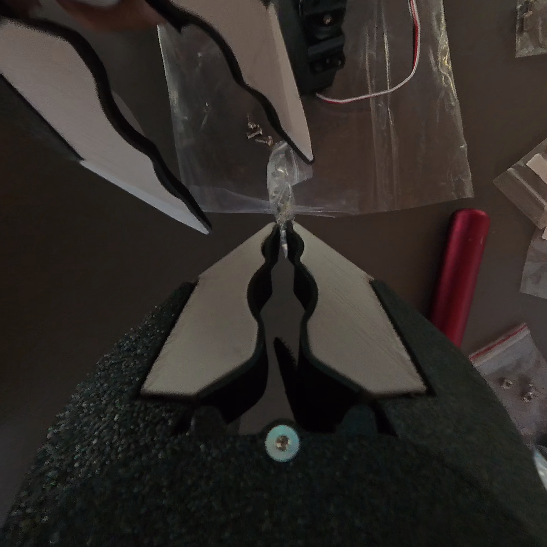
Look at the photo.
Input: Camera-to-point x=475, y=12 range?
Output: 6.6 inches
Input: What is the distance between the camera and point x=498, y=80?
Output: 6.7 inches
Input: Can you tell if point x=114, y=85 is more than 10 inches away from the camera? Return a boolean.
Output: false
